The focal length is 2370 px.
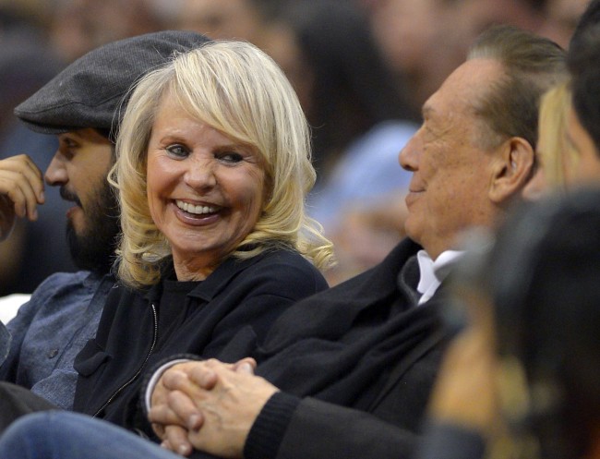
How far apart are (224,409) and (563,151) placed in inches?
38.4

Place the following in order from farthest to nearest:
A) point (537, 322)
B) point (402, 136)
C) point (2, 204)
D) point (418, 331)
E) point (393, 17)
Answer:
point (393, 17) → point (402, 136) → point (2, 204) → point (418, 331) → point (537, 322)

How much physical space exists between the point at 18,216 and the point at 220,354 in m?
1.66

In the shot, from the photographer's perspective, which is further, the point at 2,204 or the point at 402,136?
the point at 402,136

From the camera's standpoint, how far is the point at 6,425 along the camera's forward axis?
4172 millimetres

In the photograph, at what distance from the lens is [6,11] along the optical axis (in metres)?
13.1

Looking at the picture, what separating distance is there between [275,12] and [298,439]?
18.4 feet

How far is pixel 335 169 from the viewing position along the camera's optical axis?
809 centimetres

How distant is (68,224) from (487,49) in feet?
5.87

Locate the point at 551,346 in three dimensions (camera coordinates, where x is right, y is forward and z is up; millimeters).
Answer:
(252, 2369, -117)

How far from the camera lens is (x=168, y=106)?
218 inches

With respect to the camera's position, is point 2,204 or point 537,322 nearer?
point 537,322

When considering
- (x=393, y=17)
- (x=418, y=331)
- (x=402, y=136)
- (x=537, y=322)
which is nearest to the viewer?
(x=537, y=322)

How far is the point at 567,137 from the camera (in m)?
3.61

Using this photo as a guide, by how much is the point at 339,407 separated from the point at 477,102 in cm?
87

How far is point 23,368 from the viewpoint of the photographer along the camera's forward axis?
619 centimetres

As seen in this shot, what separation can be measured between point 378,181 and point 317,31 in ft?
4.19

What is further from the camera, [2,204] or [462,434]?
[2,204]

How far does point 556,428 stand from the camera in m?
2.38

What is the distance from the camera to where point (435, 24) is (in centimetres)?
928

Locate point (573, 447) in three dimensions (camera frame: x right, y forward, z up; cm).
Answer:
(28, 240, -22)

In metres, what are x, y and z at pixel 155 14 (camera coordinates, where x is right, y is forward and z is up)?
(-0.82, 13.46, 1.22)

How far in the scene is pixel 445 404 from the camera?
257 cm
